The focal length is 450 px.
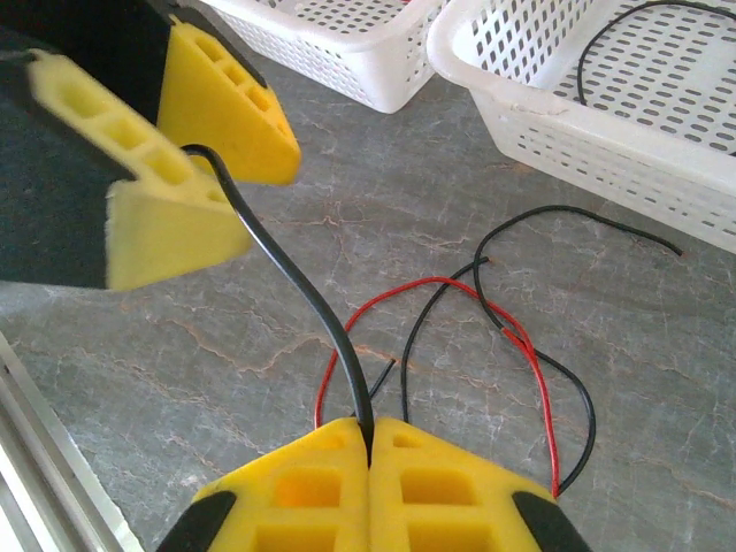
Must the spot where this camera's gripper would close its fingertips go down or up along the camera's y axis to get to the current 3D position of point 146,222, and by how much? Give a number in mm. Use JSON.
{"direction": "up", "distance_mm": 47}

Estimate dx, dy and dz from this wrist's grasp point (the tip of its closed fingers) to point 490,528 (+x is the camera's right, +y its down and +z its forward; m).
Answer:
(0.015, -0.002, -0.036)

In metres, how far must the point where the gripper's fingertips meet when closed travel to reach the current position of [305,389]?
0.211

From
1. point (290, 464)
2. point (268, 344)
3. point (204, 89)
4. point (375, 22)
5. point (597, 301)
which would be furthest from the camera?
point (375, 22)

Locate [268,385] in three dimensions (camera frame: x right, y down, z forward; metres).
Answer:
(-0.070, 0.076, 0.302)

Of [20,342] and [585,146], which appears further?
[20,342]

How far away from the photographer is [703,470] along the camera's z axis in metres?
0.229

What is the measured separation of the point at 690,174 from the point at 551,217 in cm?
11.9

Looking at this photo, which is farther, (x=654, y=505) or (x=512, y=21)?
(x=512, y=21)

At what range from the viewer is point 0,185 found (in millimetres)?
100

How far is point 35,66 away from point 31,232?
38 millimetres

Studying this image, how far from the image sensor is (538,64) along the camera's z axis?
13.23 inches

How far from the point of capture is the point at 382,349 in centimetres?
29.5

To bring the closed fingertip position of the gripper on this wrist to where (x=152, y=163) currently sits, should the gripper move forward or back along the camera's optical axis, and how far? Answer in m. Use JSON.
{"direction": "forward", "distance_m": 0.019}

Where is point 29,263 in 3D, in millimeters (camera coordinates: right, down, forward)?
(-87, -2, 113)

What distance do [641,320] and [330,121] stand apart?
0.283 metres

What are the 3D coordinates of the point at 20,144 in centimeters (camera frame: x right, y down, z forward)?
(-7.4, -2.7, 9.4)

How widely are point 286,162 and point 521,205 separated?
0.199 m

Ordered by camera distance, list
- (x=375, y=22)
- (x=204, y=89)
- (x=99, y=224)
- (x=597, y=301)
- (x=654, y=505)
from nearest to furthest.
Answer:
1. (x=99, y=224)
2. (x=204, y=89)
3. (x=654, y=505)
4. (x=597, y=301)
5. (x=375, y=22)

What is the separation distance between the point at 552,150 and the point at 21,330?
43.3 cm

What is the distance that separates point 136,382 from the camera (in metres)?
0.326

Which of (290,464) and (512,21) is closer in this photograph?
(290,464)

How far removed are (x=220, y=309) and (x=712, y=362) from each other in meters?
0.316

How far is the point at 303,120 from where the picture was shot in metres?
0.400

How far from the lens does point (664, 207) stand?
10.11 inches

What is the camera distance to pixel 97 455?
0.308 meters

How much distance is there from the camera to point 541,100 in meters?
0.216
